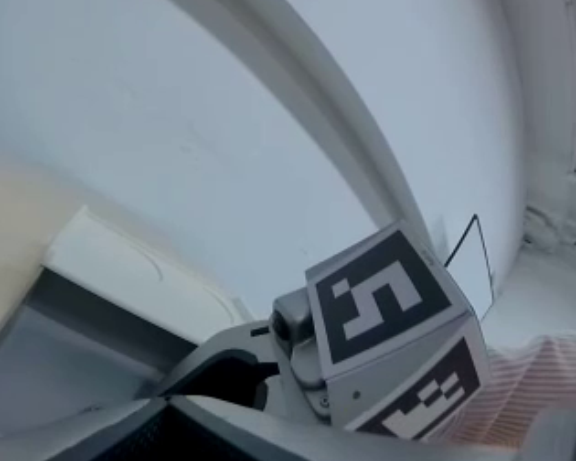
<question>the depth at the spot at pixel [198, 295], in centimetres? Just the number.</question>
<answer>31</answer>
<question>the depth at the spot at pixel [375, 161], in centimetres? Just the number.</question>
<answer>122</answer>
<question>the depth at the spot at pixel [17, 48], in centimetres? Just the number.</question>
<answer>41</answer>
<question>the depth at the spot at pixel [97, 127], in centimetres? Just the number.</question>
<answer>61</answer>
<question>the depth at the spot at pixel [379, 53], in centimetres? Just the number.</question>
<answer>91</answer>
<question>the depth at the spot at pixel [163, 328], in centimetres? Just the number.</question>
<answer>20</answer>
